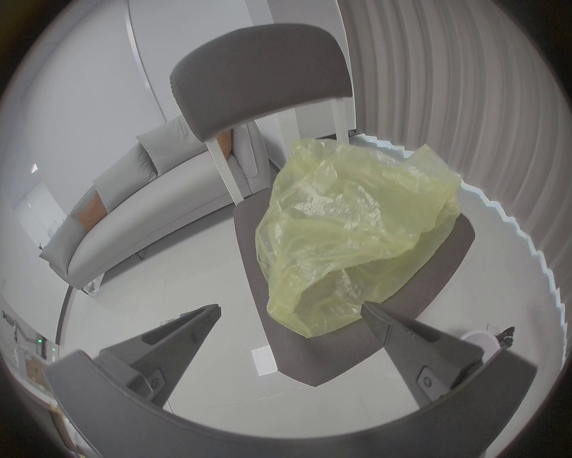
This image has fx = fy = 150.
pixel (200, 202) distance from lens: 0.89 m
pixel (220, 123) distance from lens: 0.25 m
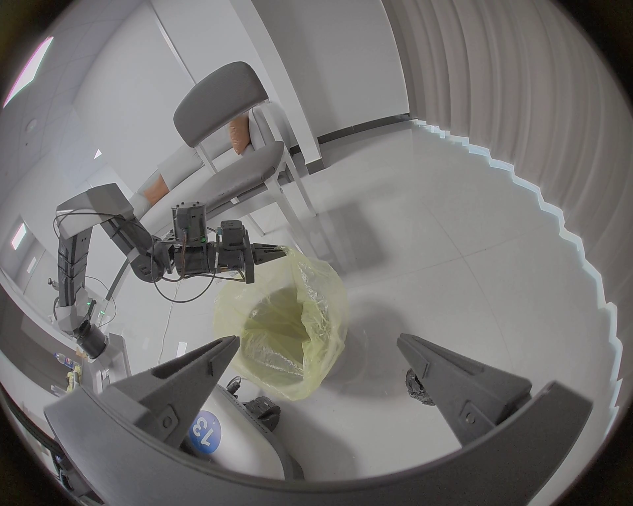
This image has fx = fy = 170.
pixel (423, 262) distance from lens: 0.54 m
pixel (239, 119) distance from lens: 0.90 m
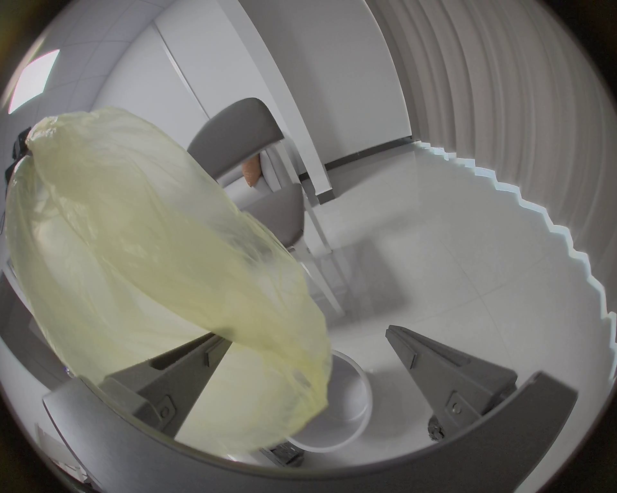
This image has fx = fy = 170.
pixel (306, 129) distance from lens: 0.97 m
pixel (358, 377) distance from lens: 0.28 m
